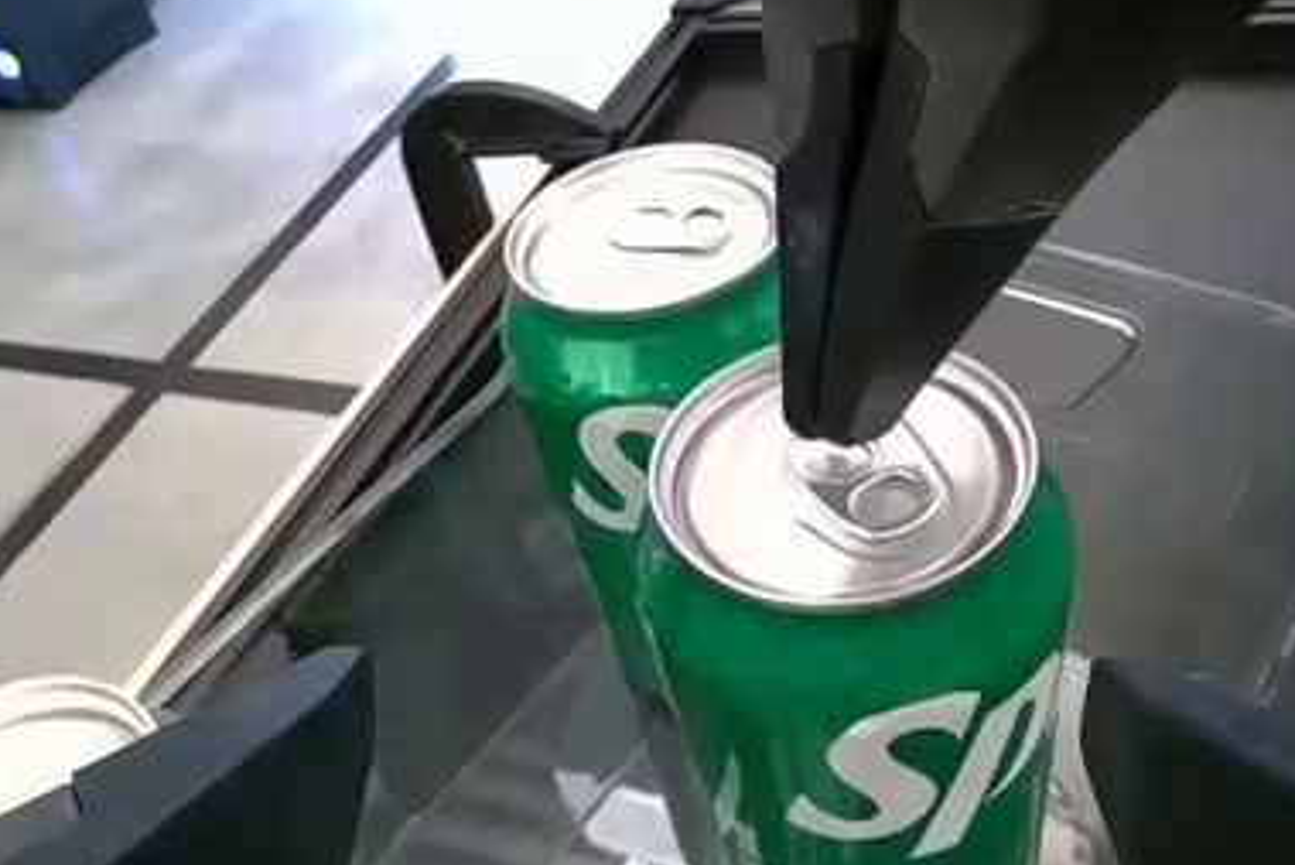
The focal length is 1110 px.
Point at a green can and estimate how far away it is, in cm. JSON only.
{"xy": [855, 569], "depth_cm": 14.2}
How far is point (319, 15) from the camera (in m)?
2.921
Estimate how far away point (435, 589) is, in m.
0.332
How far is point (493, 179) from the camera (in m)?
0.485
